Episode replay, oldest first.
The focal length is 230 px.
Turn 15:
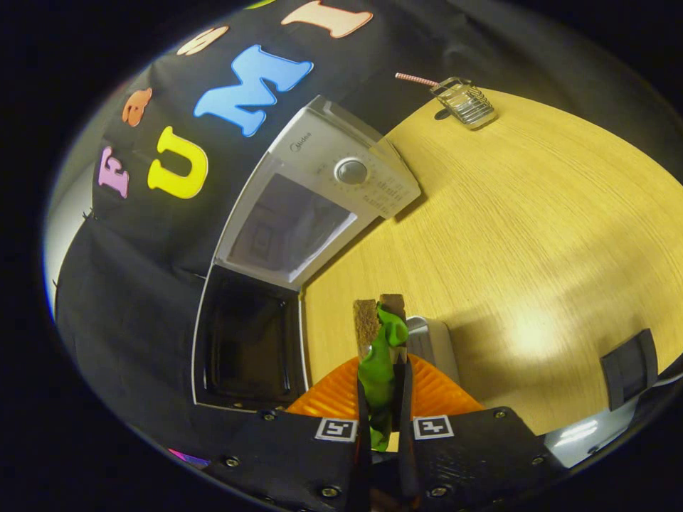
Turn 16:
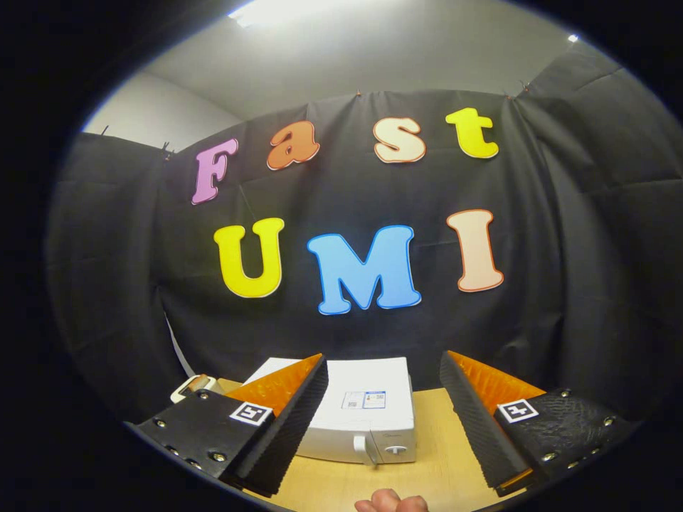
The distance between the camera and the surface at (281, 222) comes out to 77 cm.
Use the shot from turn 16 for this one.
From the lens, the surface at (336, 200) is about 74 cm away.
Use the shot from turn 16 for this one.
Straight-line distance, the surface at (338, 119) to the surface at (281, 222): 50 cm.
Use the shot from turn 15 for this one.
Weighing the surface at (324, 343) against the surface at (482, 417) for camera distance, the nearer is the surface at (482, 417).
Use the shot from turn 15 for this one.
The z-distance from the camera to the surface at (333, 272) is 47 cm.
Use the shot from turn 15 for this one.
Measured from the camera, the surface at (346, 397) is 9 cm away.
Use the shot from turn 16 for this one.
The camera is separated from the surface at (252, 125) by 83 cm.
